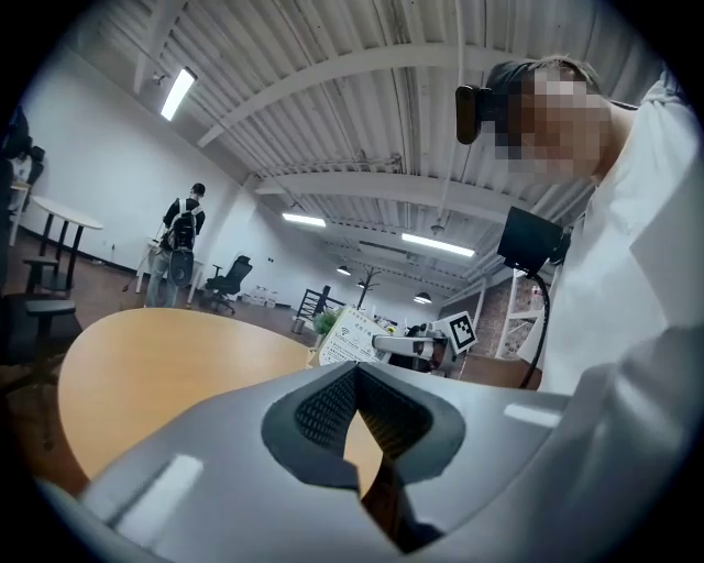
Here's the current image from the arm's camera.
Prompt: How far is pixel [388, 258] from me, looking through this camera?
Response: ~4.61 m

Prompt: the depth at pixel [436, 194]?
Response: ~1.91 m

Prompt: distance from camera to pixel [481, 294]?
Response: ~3.18 m

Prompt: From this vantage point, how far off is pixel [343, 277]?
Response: ~5.11 m

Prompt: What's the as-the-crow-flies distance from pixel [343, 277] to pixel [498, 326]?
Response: ~4.09 m

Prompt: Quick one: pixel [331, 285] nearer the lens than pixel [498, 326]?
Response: no

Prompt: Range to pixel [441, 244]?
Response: ~2.48 m

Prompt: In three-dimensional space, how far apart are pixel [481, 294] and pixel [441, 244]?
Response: ~1.83 m

